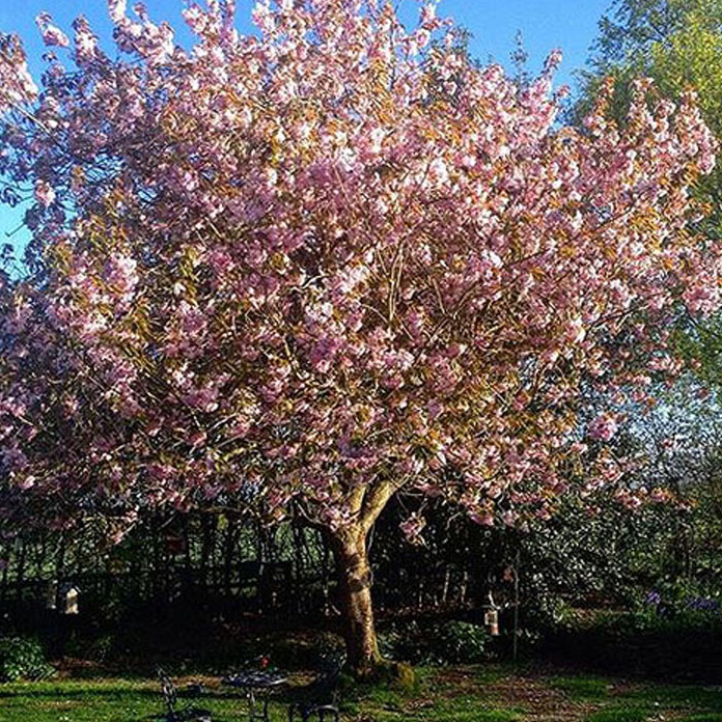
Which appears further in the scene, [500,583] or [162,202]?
[500,583]

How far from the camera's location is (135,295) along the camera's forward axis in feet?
22.5

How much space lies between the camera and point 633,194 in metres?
8.69

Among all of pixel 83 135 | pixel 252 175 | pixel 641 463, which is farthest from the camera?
pixel 641 463

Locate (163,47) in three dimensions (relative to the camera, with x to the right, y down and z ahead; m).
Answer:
(-1.66, -2.64, 8.30)

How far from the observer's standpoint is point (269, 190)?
6.78 m

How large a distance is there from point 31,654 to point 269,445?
5028 millimetres

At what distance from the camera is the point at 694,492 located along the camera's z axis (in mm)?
11500

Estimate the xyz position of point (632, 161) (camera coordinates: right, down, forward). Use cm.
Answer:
(238, -175, 865)

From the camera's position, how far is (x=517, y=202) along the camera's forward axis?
8060mm

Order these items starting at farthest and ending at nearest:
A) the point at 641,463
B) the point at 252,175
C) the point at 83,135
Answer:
the point at 641,463 > the point at 83,135 > the point at 252,175

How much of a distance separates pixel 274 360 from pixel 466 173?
2168 millimetres

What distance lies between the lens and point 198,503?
9191mm

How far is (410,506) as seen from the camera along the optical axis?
1229cm

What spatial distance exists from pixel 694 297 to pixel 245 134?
427 centimetres

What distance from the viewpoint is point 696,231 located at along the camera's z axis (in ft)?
47.6

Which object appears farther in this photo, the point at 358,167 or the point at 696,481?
the point at 696,481

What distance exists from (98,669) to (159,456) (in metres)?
4.80

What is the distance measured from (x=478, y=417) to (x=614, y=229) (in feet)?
6.71

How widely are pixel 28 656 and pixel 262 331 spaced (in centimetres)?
572

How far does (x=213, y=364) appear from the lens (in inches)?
272

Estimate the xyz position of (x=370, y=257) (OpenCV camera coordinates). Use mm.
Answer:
(70, -734, 7022)

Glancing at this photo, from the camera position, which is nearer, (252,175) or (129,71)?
(252,175)
